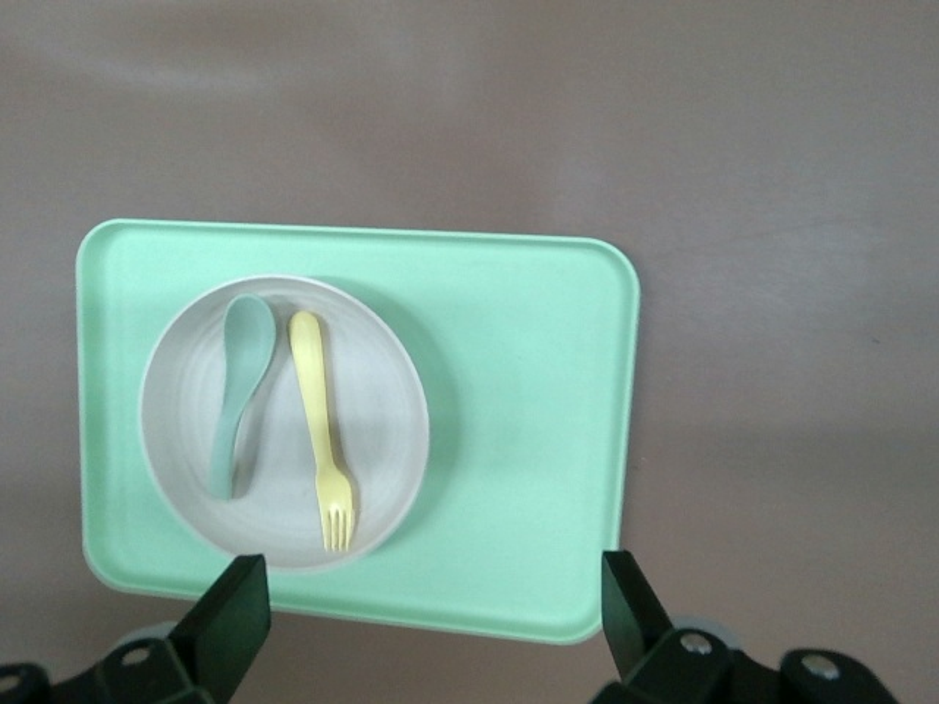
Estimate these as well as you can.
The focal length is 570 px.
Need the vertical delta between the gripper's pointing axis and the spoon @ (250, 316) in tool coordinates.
6.1 centimeters up in the tool frame.
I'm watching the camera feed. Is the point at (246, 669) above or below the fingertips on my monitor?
In the photo, the point at (246, 669) is below the fingertips.
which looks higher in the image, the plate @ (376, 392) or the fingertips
In the image, the plate @ (376, 392) appears higher than the fingertips.
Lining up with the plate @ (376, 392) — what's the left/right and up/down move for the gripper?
Translate 5.1 centimeters to the left and 1.0 centimeters up.
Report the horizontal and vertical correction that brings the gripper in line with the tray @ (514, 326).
Slide 3.9 centimeters to the right and 5.4 centimeters up.
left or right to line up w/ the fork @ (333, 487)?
Left, no doubt.
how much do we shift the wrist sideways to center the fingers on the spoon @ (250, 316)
For the spoon @ (250, 316): 13.0 centimeters to the left.
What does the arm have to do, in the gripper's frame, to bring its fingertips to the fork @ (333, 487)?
The TCP reaches the fork @ (333, 487) after a tool-frame translation of 8.0 centimeters to the left, 5.4 centimeters down and 21.1 centimeters forward.
